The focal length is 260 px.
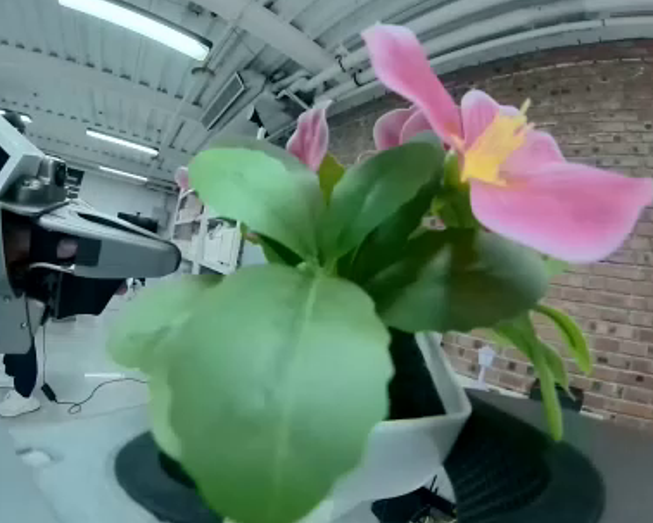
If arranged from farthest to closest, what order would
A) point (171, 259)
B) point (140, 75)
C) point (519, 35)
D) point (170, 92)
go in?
point (170, 92) > point (140, 75) > point (519, 35) > point (171, 259)

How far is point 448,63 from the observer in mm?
1326

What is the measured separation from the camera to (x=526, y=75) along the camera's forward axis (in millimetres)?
1014

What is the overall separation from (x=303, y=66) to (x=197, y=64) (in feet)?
4.03

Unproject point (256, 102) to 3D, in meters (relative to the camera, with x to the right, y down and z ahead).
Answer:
(-0.666, -1.461, 2.165)

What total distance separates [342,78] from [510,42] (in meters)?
1.20

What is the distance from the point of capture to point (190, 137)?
3.71m

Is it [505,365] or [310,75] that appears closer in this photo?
[505,365]

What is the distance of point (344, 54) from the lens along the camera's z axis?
1502mm

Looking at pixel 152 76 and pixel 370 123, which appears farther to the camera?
pixel 152 76

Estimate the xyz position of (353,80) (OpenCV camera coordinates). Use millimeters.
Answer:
(174, -1304, 1638)

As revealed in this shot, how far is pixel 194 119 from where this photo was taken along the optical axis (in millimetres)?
3082

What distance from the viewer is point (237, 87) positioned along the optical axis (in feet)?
6.82

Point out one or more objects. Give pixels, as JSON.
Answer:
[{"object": "pot", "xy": [391, 444]}, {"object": "pink bloom", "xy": [493, 164]}]

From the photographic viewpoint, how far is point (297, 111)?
2.33 metres

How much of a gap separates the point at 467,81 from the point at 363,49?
679 millimetres

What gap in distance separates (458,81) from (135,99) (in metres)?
3.58

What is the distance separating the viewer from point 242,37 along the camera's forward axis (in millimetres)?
1739
